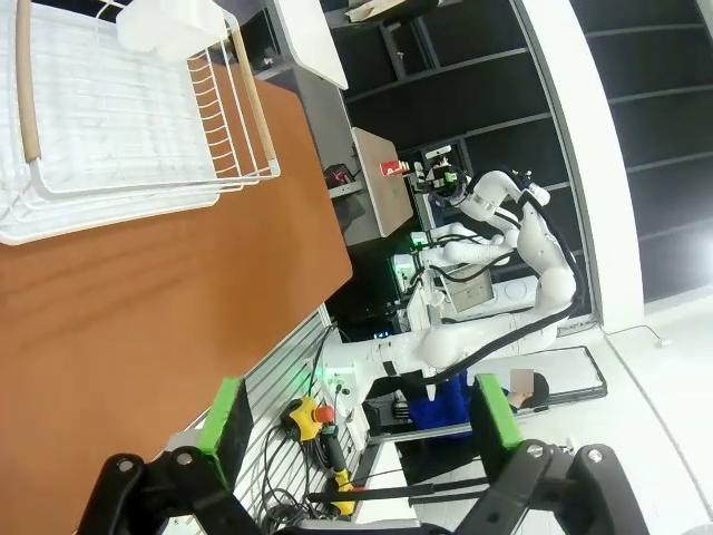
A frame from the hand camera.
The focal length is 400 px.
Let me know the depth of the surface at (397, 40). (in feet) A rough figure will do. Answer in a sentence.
I'd say 14 feet.
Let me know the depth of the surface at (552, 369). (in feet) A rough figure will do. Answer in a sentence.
I'd say 10 feet.
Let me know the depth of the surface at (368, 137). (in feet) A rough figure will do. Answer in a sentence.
I'd say 8 feet.
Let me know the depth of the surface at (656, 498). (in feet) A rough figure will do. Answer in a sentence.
I'd say 5 feet.
